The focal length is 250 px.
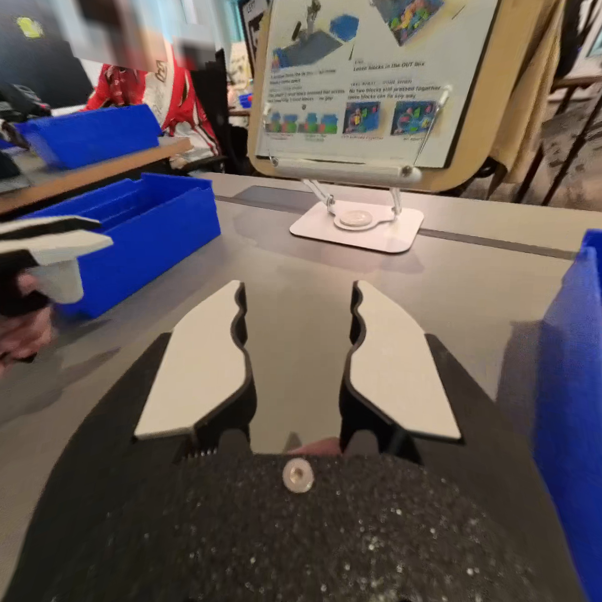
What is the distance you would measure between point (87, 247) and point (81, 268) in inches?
5.54

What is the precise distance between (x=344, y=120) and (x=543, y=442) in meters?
0.395

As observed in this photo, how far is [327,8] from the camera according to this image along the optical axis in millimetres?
325

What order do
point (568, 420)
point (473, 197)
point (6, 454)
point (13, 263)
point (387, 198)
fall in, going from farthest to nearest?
point (473, 197) > point (387, 198) > point (6, 454) > point (13, 263) > point (568, 420)

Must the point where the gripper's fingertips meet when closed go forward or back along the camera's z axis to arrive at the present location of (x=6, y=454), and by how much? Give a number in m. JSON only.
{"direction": "forward", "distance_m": 0.089}

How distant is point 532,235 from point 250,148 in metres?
0.480

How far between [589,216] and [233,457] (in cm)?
64.9

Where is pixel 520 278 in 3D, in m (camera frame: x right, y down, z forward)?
(0.292, -0.030, 0.337)

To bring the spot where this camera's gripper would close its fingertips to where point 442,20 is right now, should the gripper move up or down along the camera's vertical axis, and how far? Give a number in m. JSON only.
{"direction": "up", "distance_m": 0.293}

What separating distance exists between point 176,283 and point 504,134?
4.726ft

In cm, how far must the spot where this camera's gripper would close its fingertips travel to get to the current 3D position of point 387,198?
51.1

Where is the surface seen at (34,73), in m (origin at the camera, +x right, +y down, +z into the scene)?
(-2.732, -2.336, 2.593)

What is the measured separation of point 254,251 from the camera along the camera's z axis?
45.7 centimetres

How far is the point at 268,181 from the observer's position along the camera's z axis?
0.727 m

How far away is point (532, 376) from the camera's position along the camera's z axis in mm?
238

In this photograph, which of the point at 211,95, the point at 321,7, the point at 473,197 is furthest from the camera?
the point at 473,197

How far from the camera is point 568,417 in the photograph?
0.150 meters

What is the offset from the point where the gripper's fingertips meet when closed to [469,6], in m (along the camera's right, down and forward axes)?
(0.174, -0.294, 0.117)

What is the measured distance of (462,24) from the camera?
0.871 feet

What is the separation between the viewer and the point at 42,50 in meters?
2.594

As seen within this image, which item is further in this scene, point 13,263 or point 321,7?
point 321,7

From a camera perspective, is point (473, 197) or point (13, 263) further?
point (473, 197)

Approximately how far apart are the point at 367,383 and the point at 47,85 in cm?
443.4

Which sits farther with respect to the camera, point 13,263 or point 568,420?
point 13,263

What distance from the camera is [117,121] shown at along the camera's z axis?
2.231 feet

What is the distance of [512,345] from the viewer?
264 millimetres

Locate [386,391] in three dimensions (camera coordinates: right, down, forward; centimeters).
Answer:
(2.4, 2.5, 7.1)
